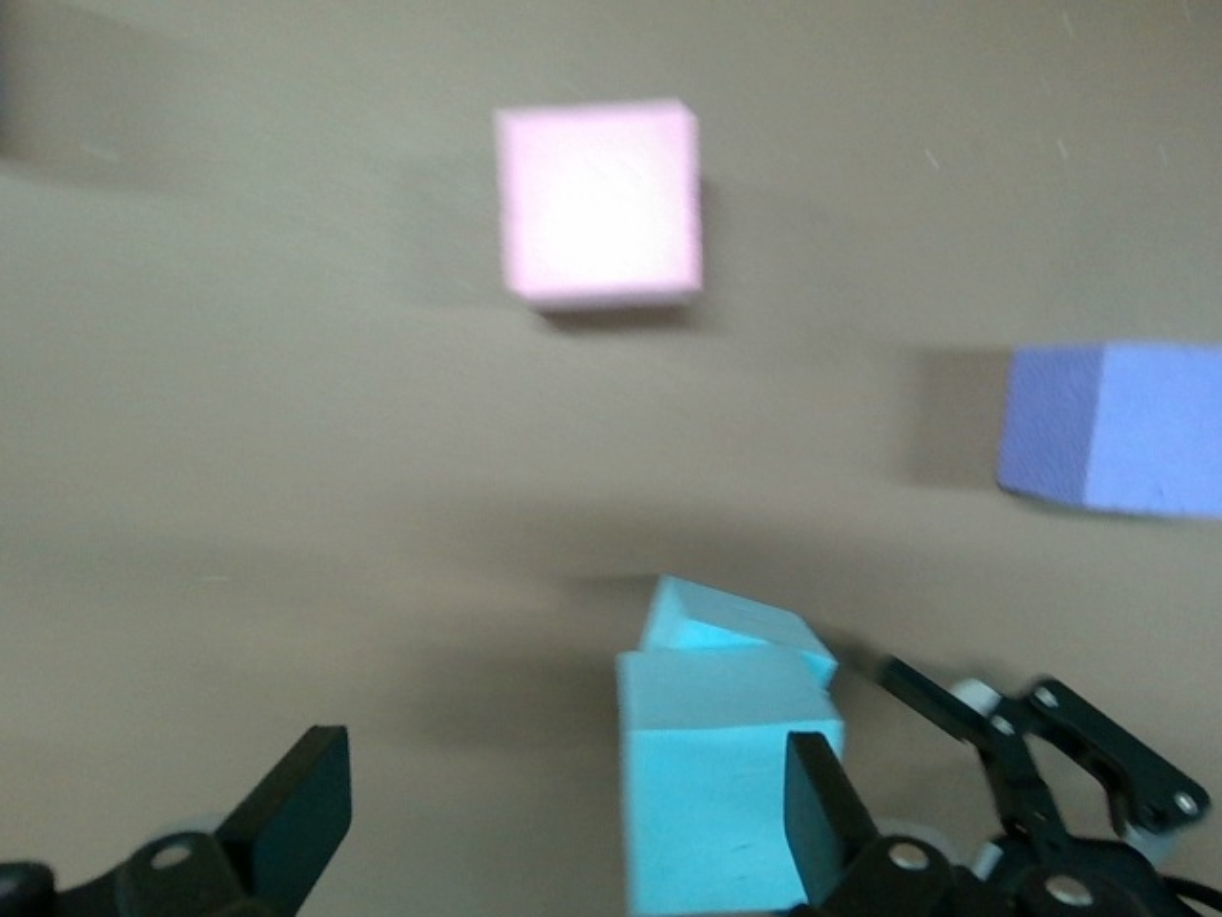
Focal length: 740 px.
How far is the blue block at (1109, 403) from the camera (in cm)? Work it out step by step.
Physical size ≈ 5.8 cm
Opposite edges: (1109, 344), (1109, 511)
Apparent size = 511 - 344 = 167 px
Distance = focal length · physical size / apparent size = 740 · 5.8 / 167 = 25.7 cm
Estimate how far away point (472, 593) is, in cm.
32.2
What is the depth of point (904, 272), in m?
0.306
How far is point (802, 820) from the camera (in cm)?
13.4
